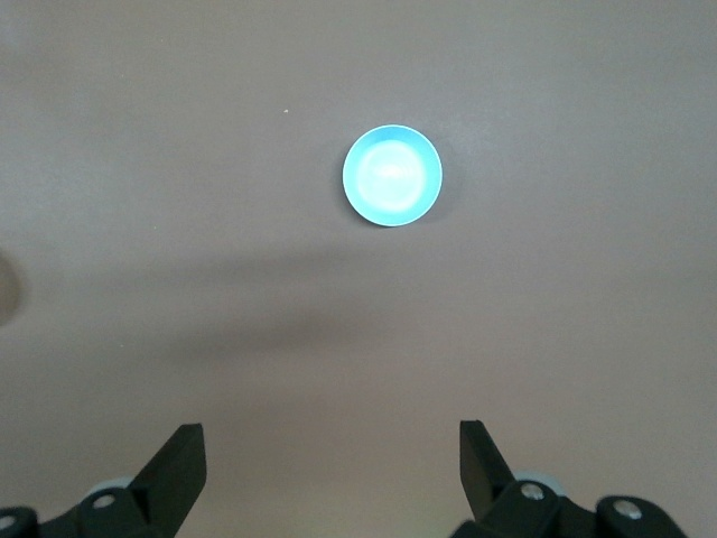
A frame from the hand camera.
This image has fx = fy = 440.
point [183, 418] depth from viewpoint: 24.8 inches
point [111, 362] depth from viewpoint: 24.3 inches
point [346, 405] depth from viewpoint: 24.5 inches
the blue bowl @ [393, 174] depth from viewpoint: 22.1 inches
point [150, 254] depth from viewpoint: 23.1 inches
point [661, 487] depth from viewpoint: 25.1 inches
farthest of point [119, 521] and point [179, 490]: Point [179, 490]
